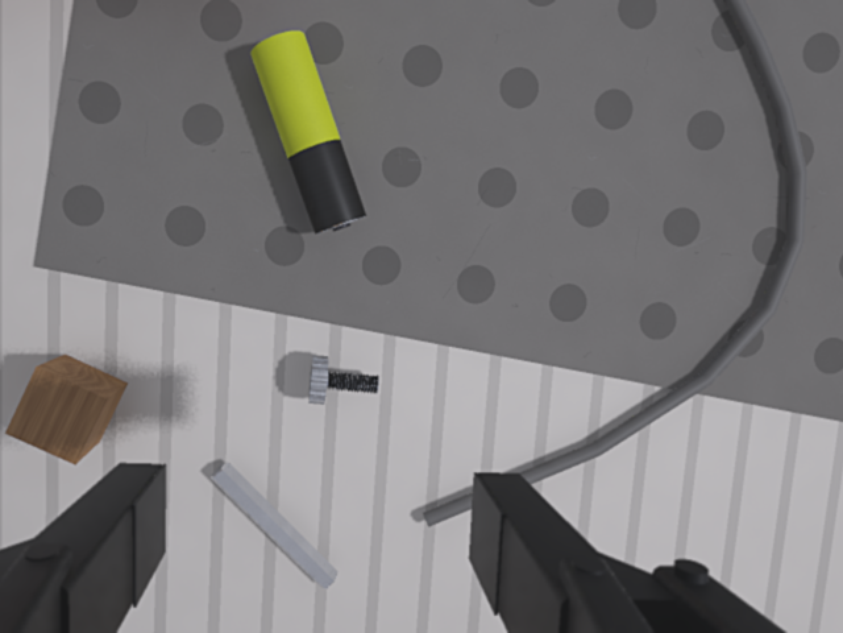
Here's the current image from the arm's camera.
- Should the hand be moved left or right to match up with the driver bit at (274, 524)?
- Left, that's it.
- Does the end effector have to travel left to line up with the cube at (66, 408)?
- yes
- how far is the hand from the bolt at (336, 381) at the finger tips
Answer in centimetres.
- I estimate 10.4 cm.
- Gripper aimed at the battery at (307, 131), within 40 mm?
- no
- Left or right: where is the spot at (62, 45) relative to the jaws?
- Left, judging by the image.
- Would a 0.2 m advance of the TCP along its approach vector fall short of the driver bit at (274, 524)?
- no
